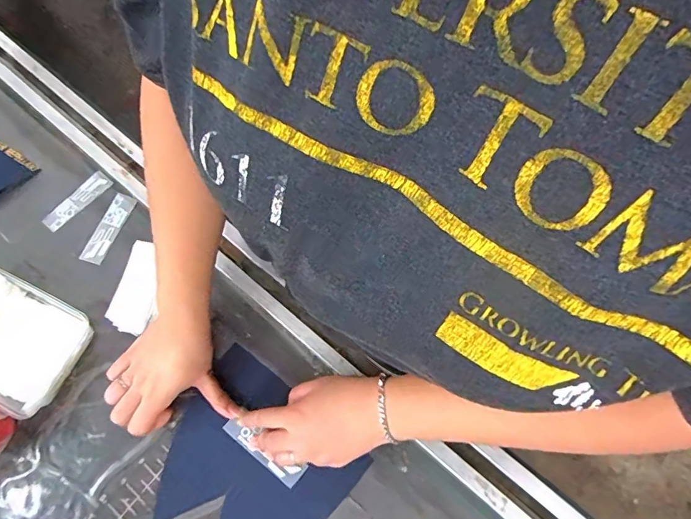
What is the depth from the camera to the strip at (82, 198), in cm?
57.0
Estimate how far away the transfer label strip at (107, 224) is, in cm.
55.1
